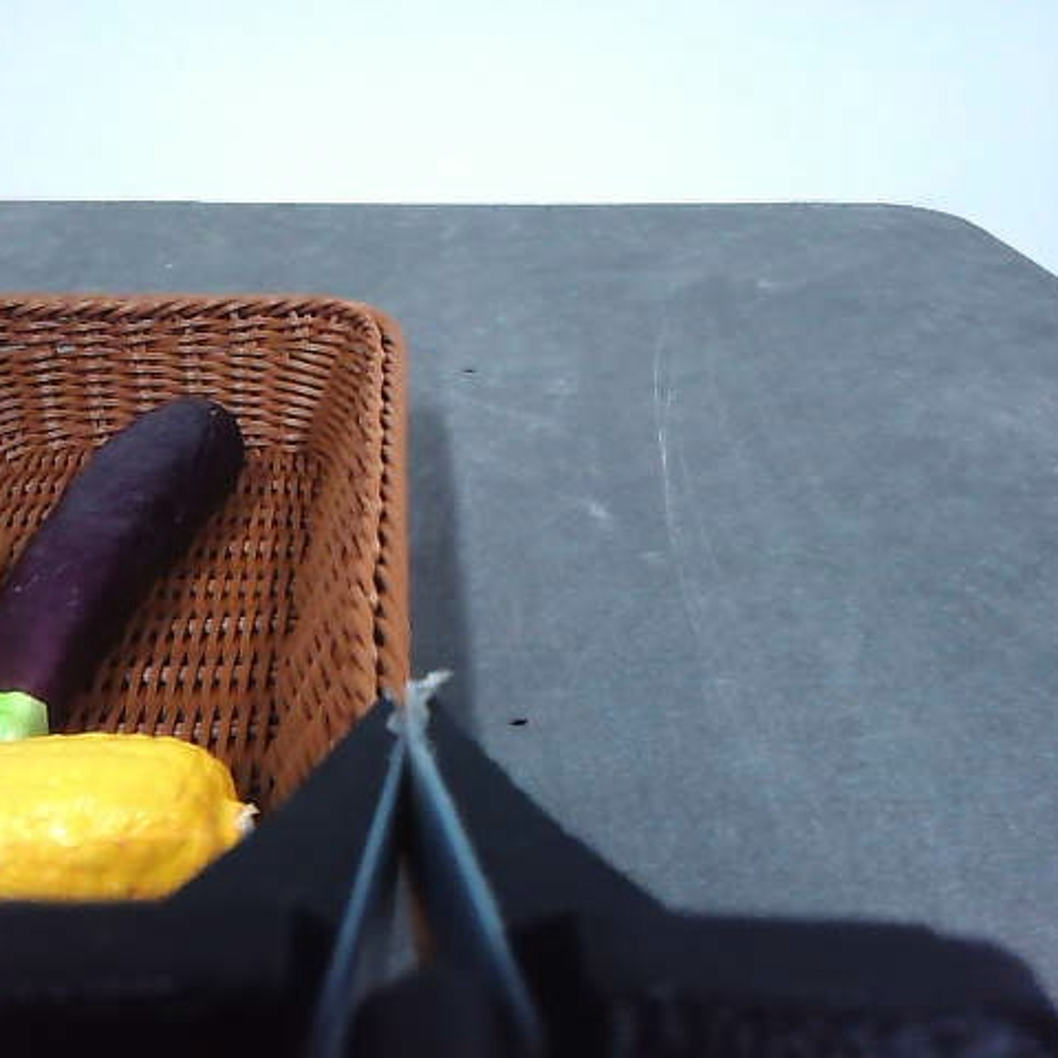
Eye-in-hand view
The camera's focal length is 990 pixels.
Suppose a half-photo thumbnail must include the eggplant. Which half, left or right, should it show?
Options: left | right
left
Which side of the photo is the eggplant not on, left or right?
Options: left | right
right
